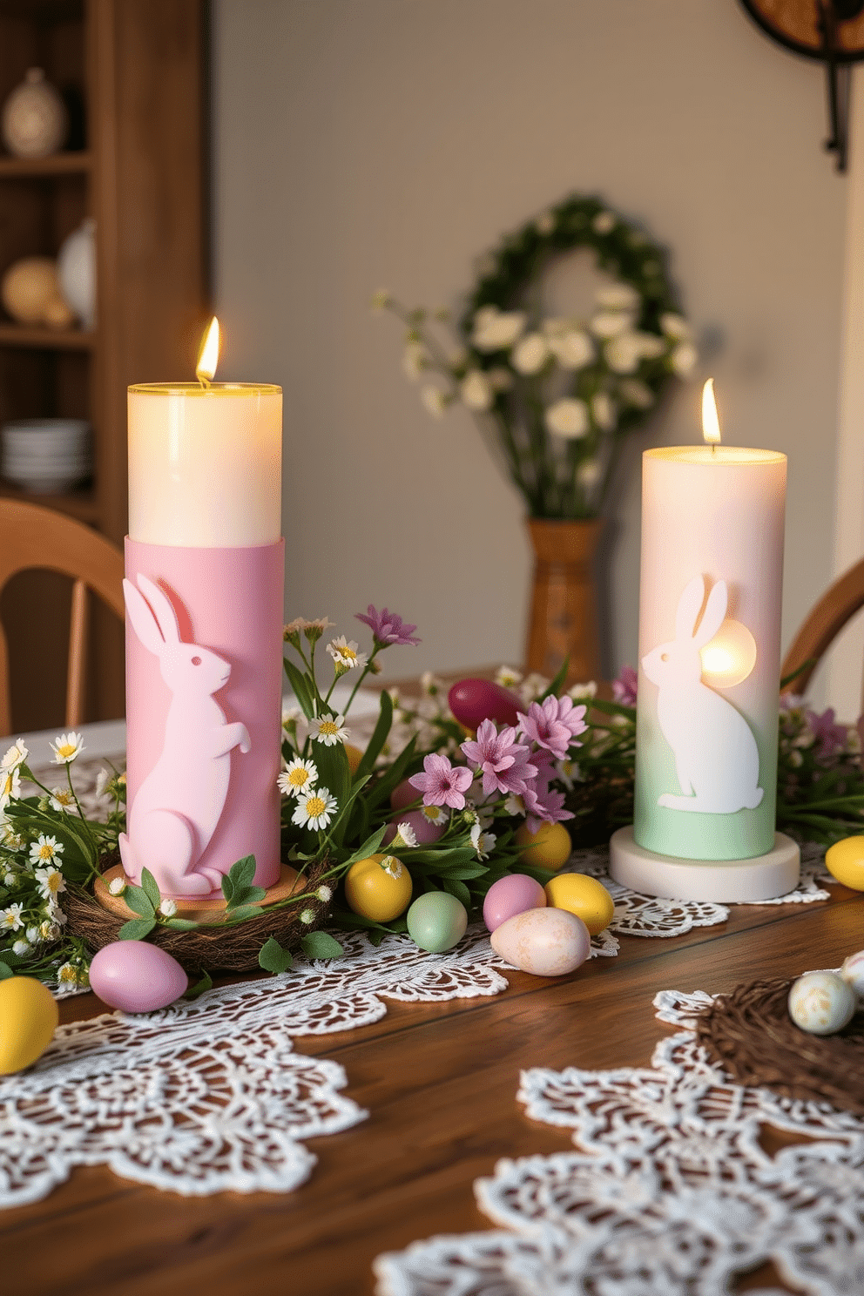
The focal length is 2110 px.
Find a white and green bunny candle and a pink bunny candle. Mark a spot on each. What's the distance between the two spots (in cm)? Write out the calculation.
White and green bunny candle: pixel (709, 677), depth ≈ 116.1 cm
Pink bunny candle: pixel (202, 632), depth ≈ 105.4 cm
Difference in the image plane ≈ 26.8 cm
Depth difference = 116.1 − 105.4 = 10.7 cm
Total distance = √(difference in the image plane² + depth difference²) = √(26.8² + 10.7²) = 28.9 cm
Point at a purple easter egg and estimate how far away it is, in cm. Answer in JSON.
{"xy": [136, 976], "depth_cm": 100.5}
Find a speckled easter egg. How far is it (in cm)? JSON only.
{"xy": [543, 941], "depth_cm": 105.9}
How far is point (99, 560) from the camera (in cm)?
170.7
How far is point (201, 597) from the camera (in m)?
1.051
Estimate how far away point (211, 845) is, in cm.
106.4
